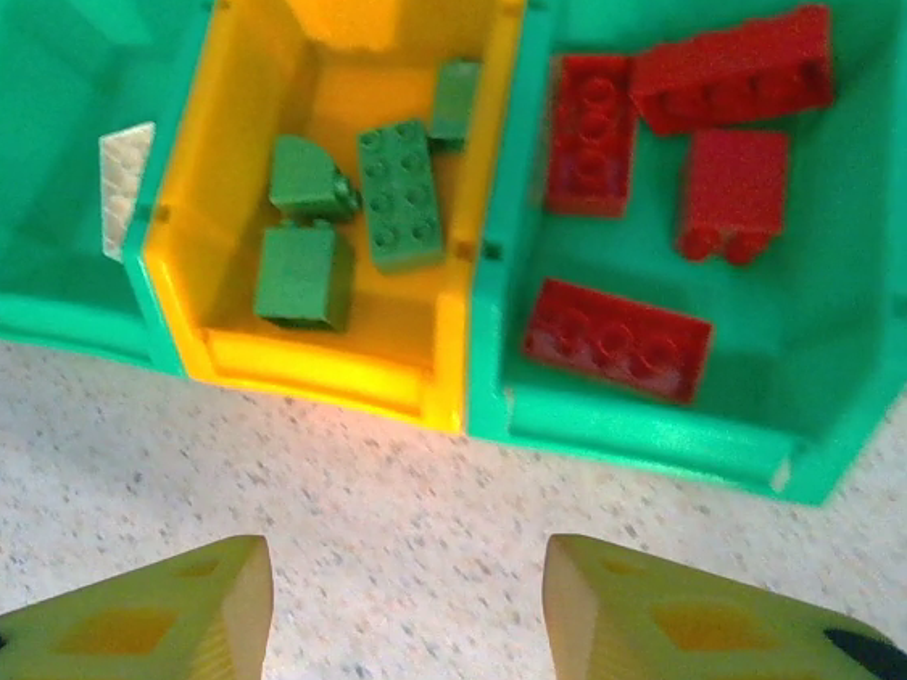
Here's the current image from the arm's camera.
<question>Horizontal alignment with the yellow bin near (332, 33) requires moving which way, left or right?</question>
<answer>Left</answer>
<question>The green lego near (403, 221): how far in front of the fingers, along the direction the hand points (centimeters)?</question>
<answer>19.5 centimeters</answer>
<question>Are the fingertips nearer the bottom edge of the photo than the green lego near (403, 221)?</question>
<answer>Yes</answer>
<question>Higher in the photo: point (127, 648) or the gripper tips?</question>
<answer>The gripper tips</answer>
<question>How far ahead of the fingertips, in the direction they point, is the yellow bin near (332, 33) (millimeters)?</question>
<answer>255 millimeters</answer>
